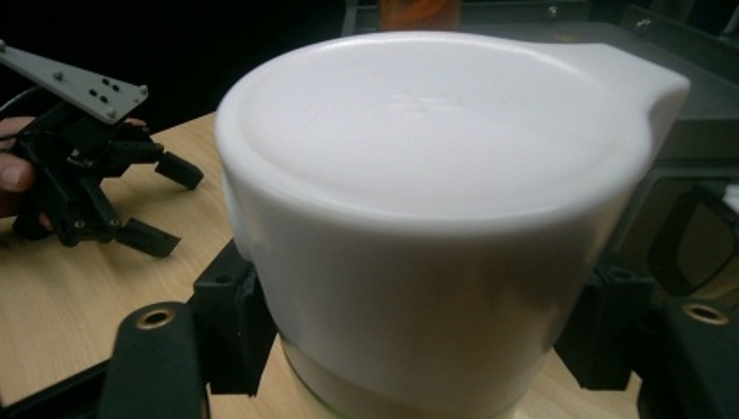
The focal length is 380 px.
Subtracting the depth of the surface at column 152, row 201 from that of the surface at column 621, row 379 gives -25.8 cm.
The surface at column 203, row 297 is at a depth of 6.7 cm.
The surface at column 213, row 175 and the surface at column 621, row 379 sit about 35.4 cm from each other.
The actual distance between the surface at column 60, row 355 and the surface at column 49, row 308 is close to 4.3 cm.
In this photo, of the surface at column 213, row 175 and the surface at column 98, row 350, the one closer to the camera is the surface at column 98, row 350.
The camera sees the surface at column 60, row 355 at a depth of 22.3 cm.
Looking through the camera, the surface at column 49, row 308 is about 24.8 cm away.
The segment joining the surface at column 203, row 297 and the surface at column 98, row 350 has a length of 21.6 cm.
